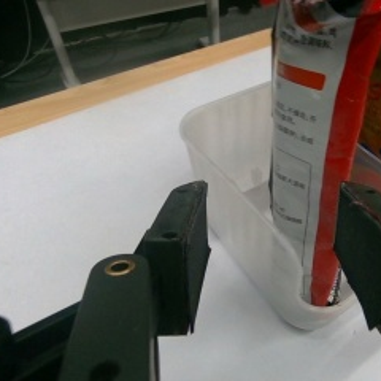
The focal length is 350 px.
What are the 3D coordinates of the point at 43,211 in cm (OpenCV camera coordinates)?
(-11.9, 1.8, 30.2)

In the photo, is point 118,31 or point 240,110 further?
point 118,31

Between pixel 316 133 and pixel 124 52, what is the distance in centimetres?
198.5

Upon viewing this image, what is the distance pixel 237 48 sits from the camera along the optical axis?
1.687ft

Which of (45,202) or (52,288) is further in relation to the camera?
(45,202)

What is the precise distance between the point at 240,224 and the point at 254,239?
0.047 ft

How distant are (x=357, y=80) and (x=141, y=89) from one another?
1.261 feet

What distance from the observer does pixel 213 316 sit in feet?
0.746

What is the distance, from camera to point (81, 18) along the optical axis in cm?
156.0

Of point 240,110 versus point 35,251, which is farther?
point 35,251

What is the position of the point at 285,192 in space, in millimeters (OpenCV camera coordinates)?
(39, 1, 139)

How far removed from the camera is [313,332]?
0.212 meters

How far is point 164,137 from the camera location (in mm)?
356

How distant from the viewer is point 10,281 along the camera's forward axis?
262 mm

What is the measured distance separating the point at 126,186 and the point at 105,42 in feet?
6.348

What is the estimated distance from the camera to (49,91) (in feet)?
5.626

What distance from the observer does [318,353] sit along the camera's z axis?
8.02 inches

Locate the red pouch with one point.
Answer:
(316, 135)
